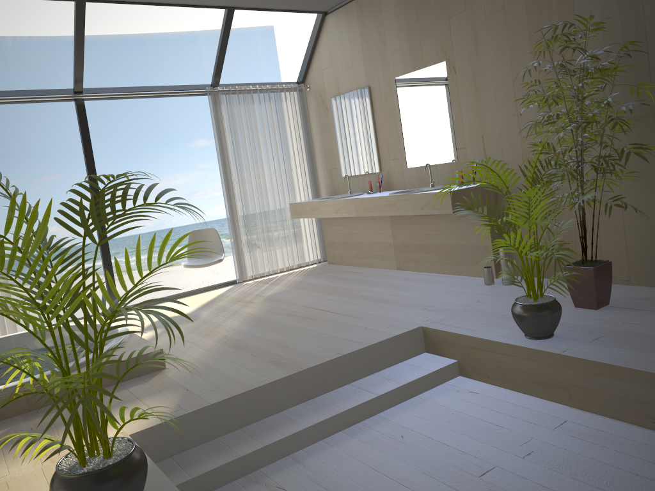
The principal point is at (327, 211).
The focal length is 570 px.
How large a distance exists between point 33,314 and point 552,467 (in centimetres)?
1455

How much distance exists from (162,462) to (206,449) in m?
0.20

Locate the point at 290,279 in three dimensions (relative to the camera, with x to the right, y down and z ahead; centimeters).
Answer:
(-38, 71, 591)

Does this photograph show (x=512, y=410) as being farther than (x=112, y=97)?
No

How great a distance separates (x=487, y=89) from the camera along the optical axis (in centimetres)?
453

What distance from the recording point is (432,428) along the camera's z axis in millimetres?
2769

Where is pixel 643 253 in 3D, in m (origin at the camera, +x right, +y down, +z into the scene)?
(2.08, 0.28, 3.72)

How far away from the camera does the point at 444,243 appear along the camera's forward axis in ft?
16.4

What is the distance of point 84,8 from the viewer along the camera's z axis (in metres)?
4.76

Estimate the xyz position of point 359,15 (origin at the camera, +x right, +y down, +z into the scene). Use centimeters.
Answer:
(32, -196, 566)

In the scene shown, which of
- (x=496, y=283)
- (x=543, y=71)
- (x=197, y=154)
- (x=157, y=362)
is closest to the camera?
(x=157, y=362)

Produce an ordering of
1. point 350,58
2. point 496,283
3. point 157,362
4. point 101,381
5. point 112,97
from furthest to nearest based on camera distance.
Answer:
point 350,58, point 112,97, point 496,283, point 157,362, point 101,381

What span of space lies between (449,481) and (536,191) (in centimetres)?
142

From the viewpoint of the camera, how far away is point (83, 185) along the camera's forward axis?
2014 mm

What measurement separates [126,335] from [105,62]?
13069 millimetres

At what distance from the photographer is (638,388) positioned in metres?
2.48

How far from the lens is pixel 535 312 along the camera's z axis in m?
2.94

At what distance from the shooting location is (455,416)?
9.37 feet

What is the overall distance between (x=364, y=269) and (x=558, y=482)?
12.3 feet

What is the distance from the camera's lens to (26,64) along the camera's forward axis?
46.6 ft

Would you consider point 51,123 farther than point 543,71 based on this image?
Yes

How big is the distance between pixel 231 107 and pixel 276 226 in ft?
4.54
